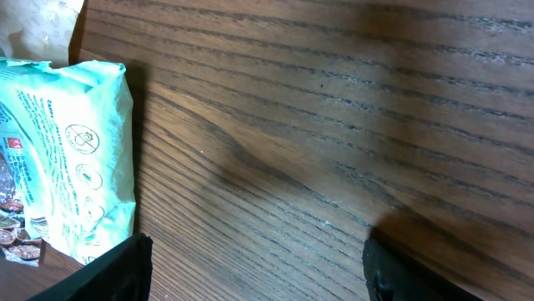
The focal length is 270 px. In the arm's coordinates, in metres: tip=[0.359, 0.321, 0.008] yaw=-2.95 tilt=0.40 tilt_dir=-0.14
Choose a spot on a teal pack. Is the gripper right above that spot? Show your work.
Teal pack: at (65, 104)
Spot straight below the gripper: (280, 223)
Offset right in the image ≈ -0.078 m
Offset up in the image ≈ 0.047 m
Image right, in the arm's axes = (cos(yaw), sin(yaw)) = (cos(-2.95), sin(-2.95)) = (-0.982, -0.190)
Image up, in the arm's axes = (-sin(yaw), cos(yaw)) = (0.190, -0.982)
Move = offset right * image right + offset up * image up = -0.078 * (-0.982, -0.190) + 0.047 * (0.190, -0.982) = (0.086, -0.031) m
Goal = tip + move = (0.359, 0.321) + (0.086, -0.031) = (0.445, 0.290) m
Distance to move = sqrt(0.086^2 + (-0.031)^2) = 0.091 m
Lined up (within 0.02 m)? 0.091 >= 0.02, so no
